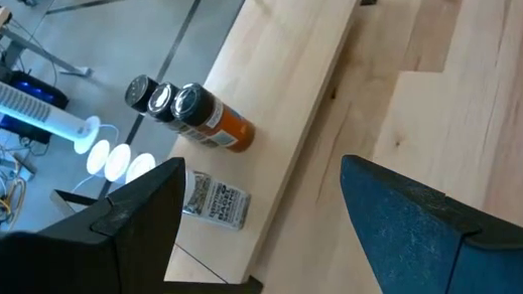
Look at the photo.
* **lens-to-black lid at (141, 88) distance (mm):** 397
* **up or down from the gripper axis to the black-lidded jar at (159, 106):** down
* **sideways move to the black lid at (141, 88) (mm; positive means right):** -119
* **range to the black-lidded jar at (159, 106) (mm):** 370
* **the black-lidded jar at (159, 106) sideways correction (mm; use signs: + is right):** -91
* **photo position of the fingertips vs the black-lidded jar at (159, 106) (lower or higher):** lower
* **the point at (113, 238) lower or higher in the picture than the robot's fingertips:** lower
